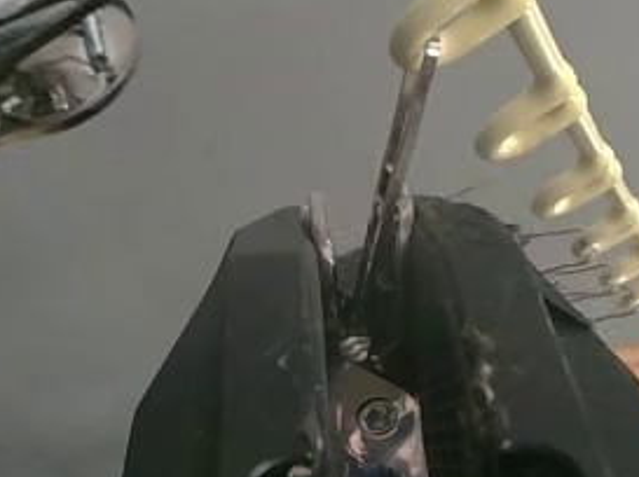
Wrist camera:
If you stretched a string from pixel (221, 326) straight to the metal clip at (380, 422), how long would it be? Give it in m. 0.031
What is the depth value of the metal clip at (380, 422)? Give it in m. 0.101
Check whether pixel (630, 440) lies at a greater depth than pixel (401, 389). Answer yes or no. no
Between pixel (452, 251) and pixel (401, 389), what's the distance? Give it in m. 0.022
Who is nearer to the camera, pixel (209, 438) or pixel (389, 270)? pixel (209, 438)
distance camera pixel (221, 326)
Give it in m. 0.078
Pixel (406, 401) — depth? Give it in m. 0.100
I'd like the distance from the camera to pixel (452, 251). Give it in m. 0.085
